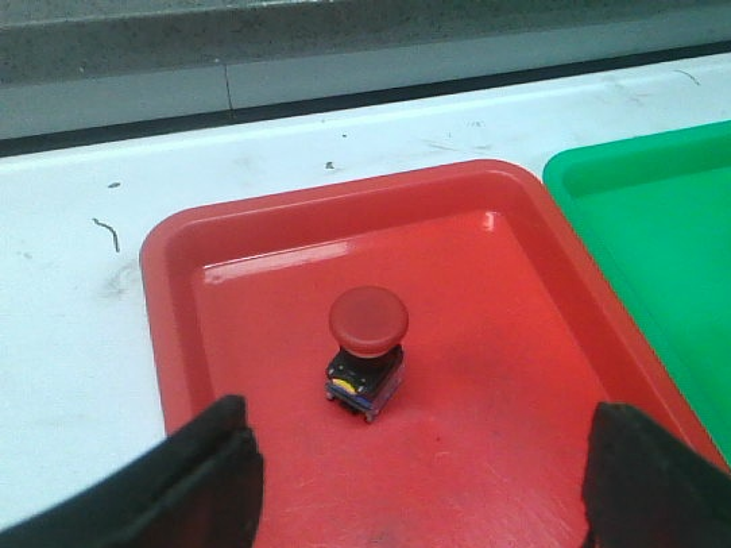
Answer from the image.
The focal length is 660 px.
<question>With 12 o'clock as straight ahead, which is closer to the direction of the green tray @ (x=723, y=228) for a viewer at the camera looking where it looks: 9 o'clock or 3 o'clock?</question>
<answer>3 o'clock</answer>
<question>Would it be wrong to say the part of the green tray @ (x=723, y=228) is in the left half of the picture?</question>
<answer>yes</answer>
